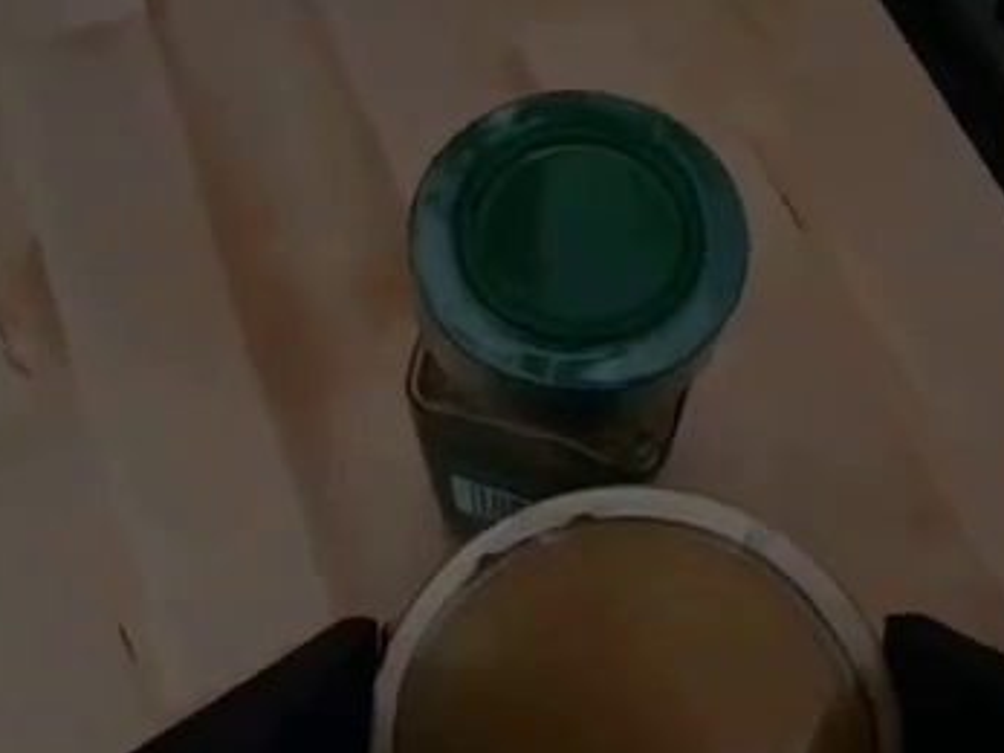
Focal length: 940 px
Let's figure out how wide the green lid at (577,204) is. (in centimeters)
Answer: Just about 4.5 cm.
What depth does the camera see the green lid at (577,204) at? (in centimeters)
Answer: 12.7 cm or so.
